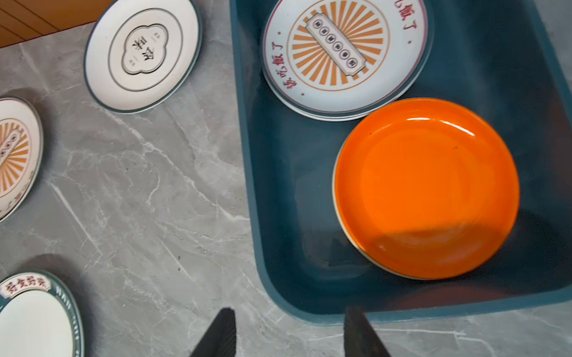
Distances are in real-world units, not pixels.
<question>How far do you reckon pixel (163, 193) is from pixel (429, 77)? Round it. Tell me briefly.</question>
<answer>Straight line: 13 in.</answer>
<question>Is pixel (163, 193) nearer to the camera than pixel (533, 49), or the other way round? Tell me briefly.</question>
<answer>Pixel (533, 49), it seems.</answer>
<question>How much farther away does pixel (105, 182) sit than pixel (429, 77)? Round it. Tell me briefly.</question>
<answer>3 in.</answer>
<question>Say the depth of pixel (559, 38). Round it. Tell me briefly.</question>
<answer>11 in from the camera.</answer>
<question>How far away does pixel (271, 268) sit from the point where this was shot? Round it. Tell me briefly.</question>
<answer>Roughly 10 in.</answer>
<question>Distance of pixel (352, 171) from camera < 6.6 in? Write 1 for yes and 0 for no.</question>
<answer>0</answer>
